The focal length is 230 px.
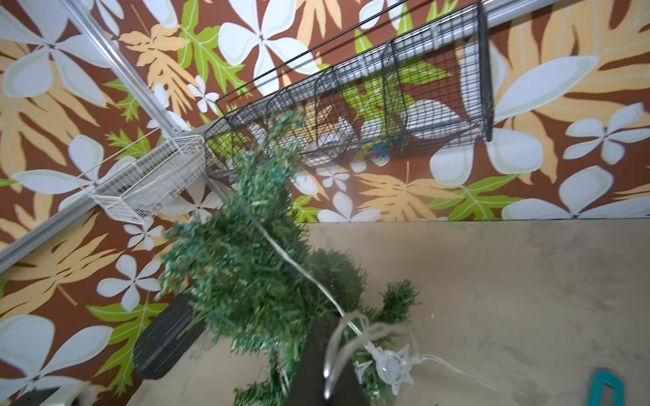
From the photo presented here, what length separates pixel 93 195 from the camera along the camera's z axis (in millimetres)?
555

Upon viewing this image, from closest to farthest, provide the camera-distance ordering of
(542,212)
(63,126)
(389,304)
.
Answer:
(389,304), (542,212), (63,126)

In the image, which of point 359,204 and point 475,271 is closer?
point 475,271

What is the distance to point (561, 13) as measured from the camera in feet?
0.96

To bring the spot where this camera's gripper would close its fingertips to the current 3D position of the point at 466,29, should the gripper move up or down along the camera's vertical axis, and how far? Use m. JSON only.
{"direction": "up", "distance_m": 0.274}

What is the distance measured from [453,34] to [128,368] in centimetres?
102.3

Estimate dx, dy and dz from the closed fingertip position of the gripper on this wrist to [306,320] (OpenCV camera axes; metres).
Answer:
(-0.015, 0.041, 0.095)

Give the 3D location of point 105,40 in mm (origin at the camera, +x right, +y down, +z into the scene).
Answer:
(-585, -404, 609)

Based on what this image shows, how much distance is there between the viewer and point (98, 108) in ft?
2.00

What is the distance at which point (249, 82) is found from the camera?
0.54m

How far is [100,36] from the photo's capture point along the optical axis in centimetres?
60.2

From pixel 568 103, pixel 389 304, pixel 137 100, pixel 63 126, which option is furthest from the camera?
pixel 137 100

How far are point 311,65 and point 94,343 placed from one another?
0.82 meters

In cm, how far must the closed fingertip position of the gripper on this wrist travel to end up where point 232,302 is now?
10.7

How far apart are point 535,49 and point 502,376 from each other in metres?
0.44

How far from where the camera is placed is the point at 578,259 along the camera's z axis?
0.39m

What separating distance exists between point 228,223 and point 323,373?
127 mm

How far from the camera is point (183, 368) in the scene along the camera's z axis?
1.926ft

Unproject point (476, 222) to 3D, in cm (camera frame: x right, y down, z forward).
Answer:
(35.3, 4.4, 52.5)

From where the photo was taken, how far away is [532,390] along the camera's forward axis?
12.23 inches

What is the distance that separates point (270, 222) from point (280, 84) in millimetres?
410

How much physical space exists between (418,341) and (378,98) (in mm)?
430

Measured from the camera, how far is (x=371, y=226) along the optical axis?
0.66 m

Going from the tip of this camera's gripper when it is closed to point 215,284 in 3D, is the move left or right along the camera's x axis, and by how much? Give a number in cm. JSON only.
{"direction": "left", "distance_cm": 7.9}

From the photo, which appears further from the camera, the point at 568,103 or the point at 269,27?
the point at 269,27

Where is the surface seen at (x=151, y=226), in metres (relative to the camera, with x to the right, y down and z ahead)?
(-0.527, 0.069, 0.697)
